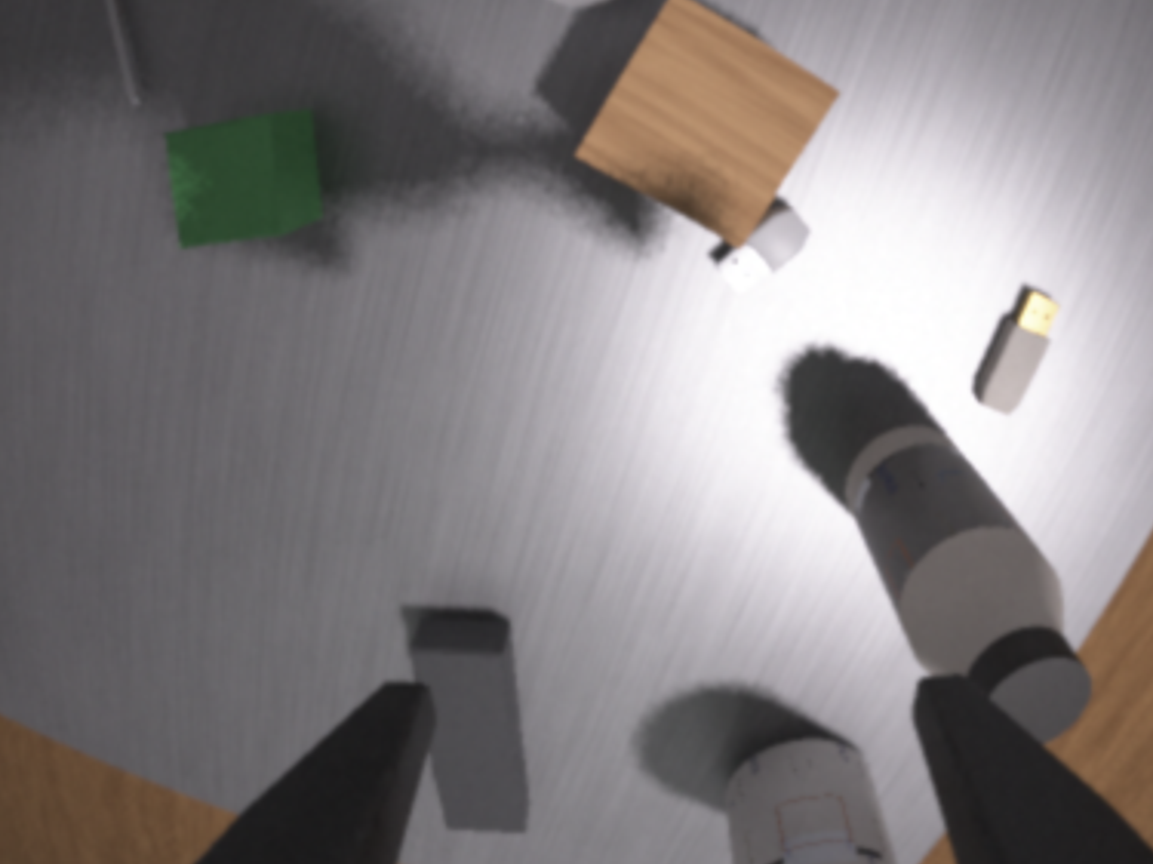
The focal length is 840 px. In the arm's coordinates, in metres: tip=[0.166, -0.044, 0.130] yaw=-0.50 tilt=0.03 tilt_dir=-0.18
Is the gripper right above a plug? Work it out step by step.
Plug: pixel (767, 247)
Spot straight below the gripper: (657, 392)
Error right in the image ~ 0.034 m
Error up in the image ~ 0.050 m
Image right, in the arm's axes = (cos(yaw), sin(yaw)) = (cos(-0.50), sin(-0.50)) = (0.878, -0.479)
Image up, in the arm's axes = (-sin(yaw), cos(yaw)) = (0.479, 0.878)
Move = error right * image right + error up * image up = 0.034 * (0.878, -0.479) + 0.050 * (0.479, 0.878) = (0.054, 0.028) m
Target = tip + move = (0.166, -0.044) + (0.054, 0.028) = (0.220, -0.016) m
Distance to move = sqrt(0.054**2 + 0.028**2) = 0.061 m
Lined up (within 0.02 m)? 0.061 >= 0.02, so no
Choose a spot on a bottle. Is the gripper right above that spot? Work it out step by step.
Bottle: pixel (966, 579)
Spot straight below the gripper: (657, 392)
Error right in the image ~ 0.078 m
Error up in the image ~ -0.019 m
Image right, in the arm's axes = (cos(yaw), sin(yaw)) = (cos(-0.50), sin(-0.50)) = (0.878, -0.479)
Image up, in the arm's axes = (-sin(yaw), cos(yaw)) = (0.479, 0.878)
Move = error right * image right + error up * image up = 0.078 * (0.878, -0.479) + (-0.019) * (0.479, 0.878) = (0.059, -0.054) m
Target = tip + move = (0.166, -0.044) + (0.059, -0.054) = (0.225, -0.098) m
Distance to move = sqrt(0.059**2 + (-0.054)**2) = 0.080 m
Lined up (within 0.02 m)? 0.080 >= 0.02, so no
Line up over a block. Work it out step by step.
Block: pixel (244, 179)
Spot straight below the gripper: (657, 392)
Error right in the image ~ -0.116 m
Error up in the image ~ 0.083 m
Image right, in the arm's axes = (cos(yaw), sin(yaw)) = (cos(-0.50), sin(-0.50)) = (0.878, -0.479)
Image up, in the arm's axes = (-sin(yaw), cos(yaw)) = (0.479, 0.878)
Move = error right * image right + error up * image up = -0.116 * (0.878, -0.479) + 0.083 * (0.479, 0.878) = (-0.062, 0.128) m
Target = tip + move = (0.166, -0.044) + (-0.062, 0.128) = (0.104, 0.084) m
Distance to move = sqrt((-0.062)**2 + 0.128**2) = 0.142 m
Lined up to begin with (within 0.02 m)? 0.142 >= 0.02, so no
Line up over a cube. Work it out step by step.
Cube: pixel (708, 121)
Spot straight below the gripper: (657, 392)
Error right in the image ~ 0.014 m
Error up in the image ~ 0.090 m
Image right, in the arm's axes = (cos(yaw), sin(yaw)) = (cos(-0.50), sin(-0.50)) = (0.878, -0.479)
Image up, in the arm's axes = (-sin(yaw), cos(yaw)) = (0.479, 0.878)
Move = error right * image right + error up * image up = 0.014 * (0.878, -0.479) + 0.090 * (0.479, 0.878) = (0.055, 0.072) m
Target = tip + move = (0.166, -0.044) + (0.055, 0.072) = (0.221, 0.028) m
Distance to move = sqrt(0.055**2 + 0.072**2) = 0.091 m
Lined up to begin with (within 0.02 m)? 0.091 >= 0.02, so no
